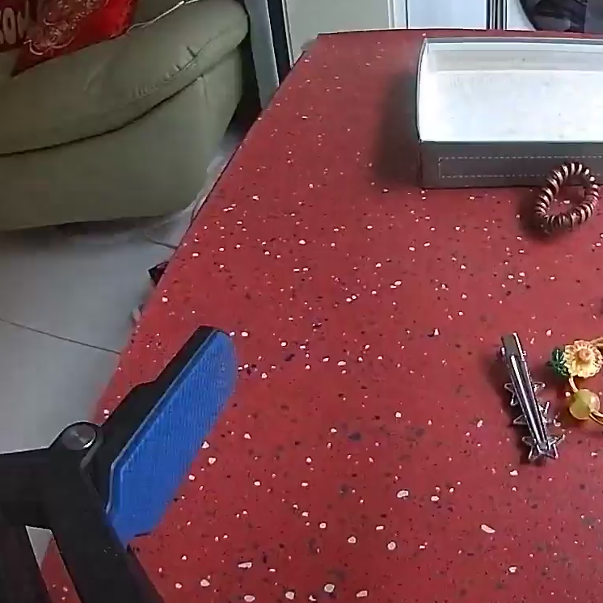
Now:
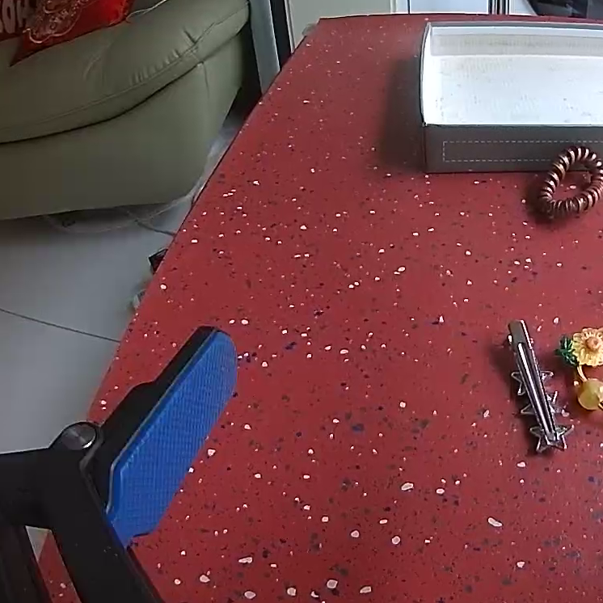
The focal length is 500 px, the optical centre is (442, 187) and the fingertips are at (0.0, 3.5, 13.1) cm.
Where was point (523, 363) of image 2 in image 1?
[515, 374]
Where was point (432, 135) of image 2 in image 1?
[428, 151]
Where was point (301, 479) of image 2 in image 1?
[299, 487]
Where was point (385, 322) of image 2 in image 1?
[381, 334]
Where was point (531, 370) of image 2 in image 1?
[524, 382]
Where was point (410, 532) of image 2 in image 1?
[405, 538]
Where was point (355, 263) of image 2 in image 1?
[352, 277]
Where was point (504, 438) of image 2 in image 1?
[497, 447]
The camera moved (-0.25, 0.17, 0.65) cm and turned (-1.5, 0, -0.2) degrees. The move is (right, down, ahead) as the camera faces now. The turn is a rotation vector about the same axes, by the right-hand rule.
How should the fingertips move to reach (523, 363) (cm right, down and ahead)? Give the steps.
Match in image 1: (515, 374)
Lens distortion: small
Without the rotation = (515, 374) rotated by (1.5, 0, 0.2) degrees = (514, 359)
Disparity in x = 514 - 523 = -9 px, too small to triangulate
Depth ≈ 20.5 cm
Right of the camera ≈ 3.5 cm
Down from the camera ≈ 7.6 cm
From the fingertips = (right, down, depth) - fingertips = (3.5, 7.6, 20.5) - (0.0, 3.5, 13.1) = (3.5, 4.1, 7.4) cm
Is that point where the fingertips would close? no
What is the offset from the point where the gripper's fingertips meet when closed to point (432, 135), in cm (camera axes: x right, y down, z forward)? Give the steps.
Match in image 1: (428, 151)
Lens distortion: small
Without the rotation = (428, 151) rotated by (1.5, 0, 0.2) degrees = (428, 138)
Disparity in x = 428 - 432 = -4 px, too small to triangulate
Depth ≈ 31.7 cm
Right of the camera = (x - centre x) * depth / focal length = (432 - 442) * 31.7 / 500 = -0.6 cm
Down from the camera = (y - centre y) * depth / focal length = (135 - 187) * 31.7 / 500 = -3.3 cm
From the fingertips = (right, down, depth) - fingertips = (-0.6, -3.3, 31.7) - (0.0, 3.5, 13.1) = (-0.6, -6.8, 18.6) cm
Is that point where the fingertips would close? no
